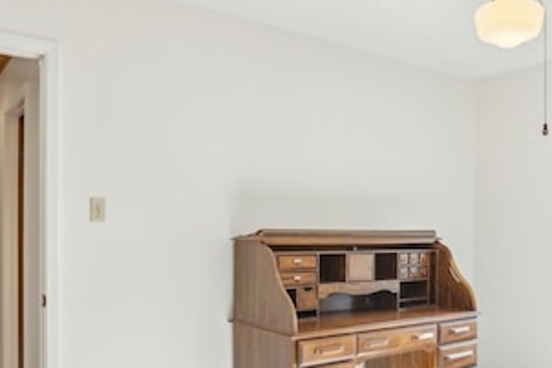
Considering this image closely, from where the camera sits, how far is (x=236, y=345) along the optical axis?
306cm

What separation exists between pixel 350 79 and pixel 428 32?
0.57 meters

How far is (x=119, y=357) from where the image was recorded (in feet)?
9.16

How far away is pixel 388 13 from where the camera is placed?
10.3ft

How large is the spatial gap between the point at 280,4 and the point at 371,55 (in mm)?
927

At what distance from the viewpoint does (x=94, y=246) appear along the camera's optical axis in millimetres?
2777

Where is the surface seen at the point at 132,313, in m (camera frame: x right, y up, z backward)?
(-0.68, -0.63, -2.84)

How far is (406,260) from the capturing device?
3409mm

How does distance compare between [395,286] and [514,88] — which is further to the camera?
[514,88]

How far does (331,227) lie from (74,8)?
1.77 metres

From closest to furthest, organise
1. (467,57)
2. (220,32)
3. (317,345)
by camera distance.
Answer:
(317,345)
(220,32)
(467,57)

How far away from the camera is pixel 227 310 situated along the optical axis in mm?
3103

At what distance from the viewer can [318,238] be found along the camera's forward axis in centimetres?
301

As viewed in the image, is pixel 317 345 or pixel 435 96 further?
pixel 435 96

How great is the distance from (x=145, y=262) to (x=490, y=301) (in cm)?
255

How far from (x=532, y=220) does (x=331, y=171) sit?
1.48 meters

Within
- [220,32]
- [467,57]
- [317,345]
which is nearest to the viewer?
[317,345]

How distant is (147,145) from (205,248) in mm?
589

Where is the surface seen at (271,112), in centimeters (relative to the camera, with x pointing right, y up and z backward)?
(-1, 39, -336)

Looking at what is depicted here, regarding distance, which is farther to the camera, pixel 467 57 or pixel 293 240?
pixel 467 57

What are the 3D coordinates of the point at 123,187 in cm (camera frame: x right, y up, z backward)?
(-71, -3, -288)

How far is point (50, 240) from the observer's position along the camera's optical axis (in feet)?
8.80

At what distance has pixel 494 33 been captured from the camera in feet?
6.00
